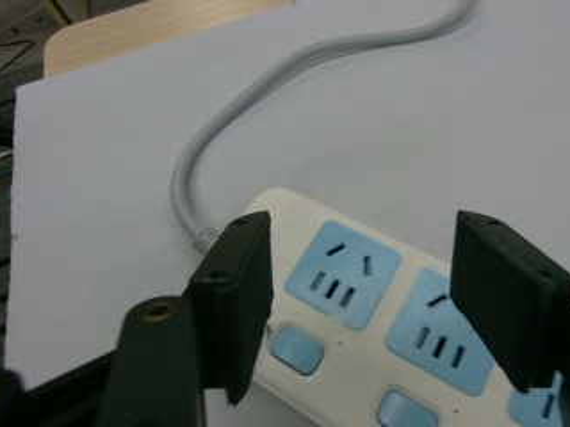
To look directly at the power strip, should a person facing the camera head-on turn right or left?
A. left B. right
A.
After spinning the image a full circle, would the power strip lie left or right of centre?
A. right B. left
A.
